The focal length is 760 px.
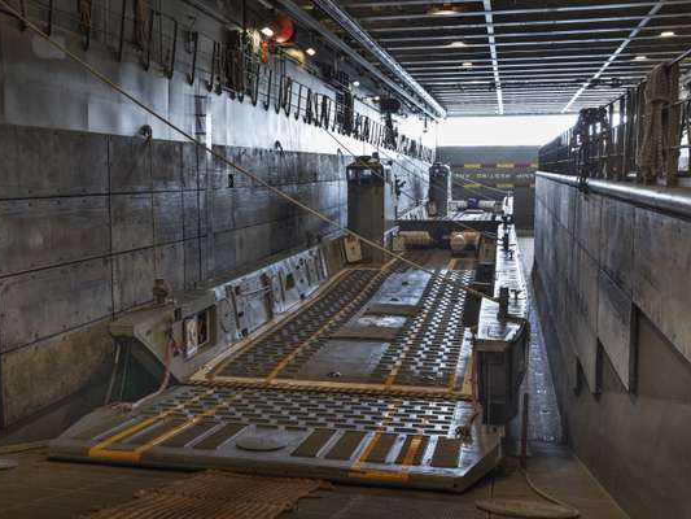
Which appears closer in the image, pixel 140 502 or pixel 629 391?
pixel 140 502

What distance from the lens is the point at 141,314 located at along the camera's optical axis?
7537 millimetres

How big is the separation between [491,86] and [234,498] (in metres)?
25.3

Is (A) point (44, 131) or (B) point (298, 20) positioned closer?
(A) point (44, 131)

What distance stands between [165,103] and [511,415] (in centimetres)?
550

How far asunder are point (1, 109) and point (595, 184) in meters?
6.25

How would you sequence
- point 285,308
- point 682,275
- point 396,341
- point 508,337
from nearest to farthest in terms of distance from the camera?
1. point 682,275
2. point 508,337
3. point 396,341
4. point 285,308

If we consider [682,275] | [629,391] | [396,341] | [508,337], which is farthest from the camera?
[396,341]

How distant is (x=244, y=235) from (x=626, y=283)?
280 inches

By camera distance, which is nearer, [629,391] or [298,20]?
[629,391]

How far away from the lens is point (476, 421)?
20.4ft

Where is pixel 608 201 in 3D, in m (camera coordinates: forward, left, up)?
(7.71, -2.67, 0.58)

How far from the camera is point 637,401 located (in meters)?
5.45

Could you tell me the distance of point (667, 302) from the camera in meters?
4.76

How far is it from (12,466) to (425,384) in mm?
3760

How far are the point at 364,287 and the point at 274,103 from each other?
3807mm

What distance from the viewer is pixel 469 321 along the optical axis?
9.16 meters

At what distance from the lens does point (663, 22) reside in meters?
16.5

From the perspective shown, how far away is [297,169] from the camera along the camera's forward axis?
15.4 meters

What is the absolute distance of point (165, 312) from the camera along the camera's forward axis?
7716 millimetres

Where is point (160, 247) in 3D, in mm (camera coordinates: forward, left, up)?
(9008, 2215, 147)

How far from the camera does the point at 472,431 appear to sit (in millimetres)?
5949

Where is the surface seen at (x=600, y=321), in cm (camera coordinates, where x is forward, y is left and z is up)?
(749, -252, -61)
